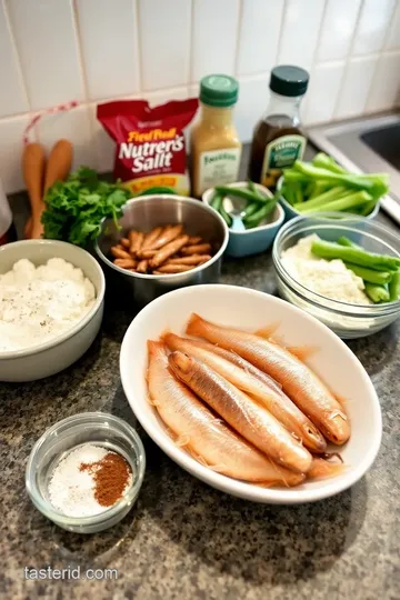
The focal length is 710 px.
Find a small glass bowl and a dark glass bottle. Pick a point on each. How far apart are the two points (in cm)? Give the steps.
Small glass bowl: pixel (68, 442), depth ≈ 69.9 cm
Dark glass bottle: pixel (279, 127), depth ≈ 90.8 cm
Gap in the image plane ≈ 43.0 cm
Depth gap = 90.8 − 69.9 = 20.9 cm
Total distance = √(gap in the image plane² + depth gap²) = √(43.0² + 20.9²) = 47.8 cm
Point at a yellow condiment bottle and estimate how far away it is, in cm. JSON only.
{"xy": [216, 136], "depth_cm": 87.9}
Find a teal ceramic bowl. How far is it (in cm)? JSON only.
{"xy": [297, 213], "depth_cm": 89.0}
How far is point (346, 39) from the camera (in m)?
0.983
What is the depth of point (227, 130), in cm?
88.0
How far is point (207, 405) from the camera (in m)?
0.703
